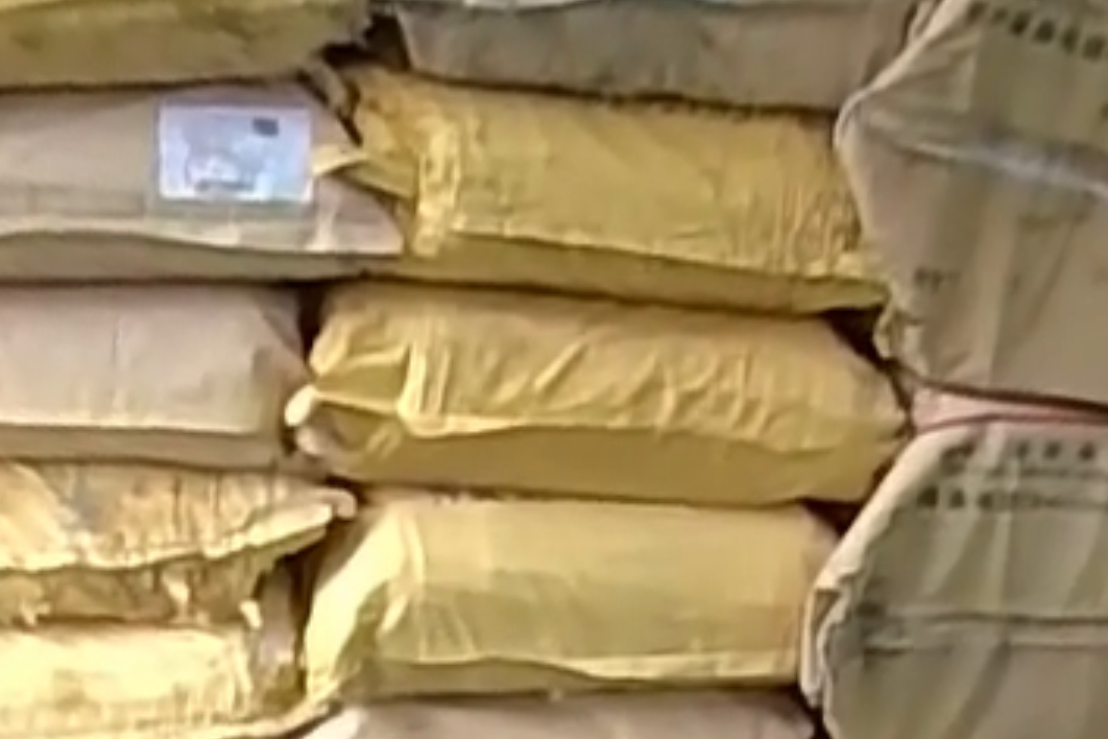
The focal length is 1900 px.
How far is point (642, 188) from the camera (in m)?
1.259
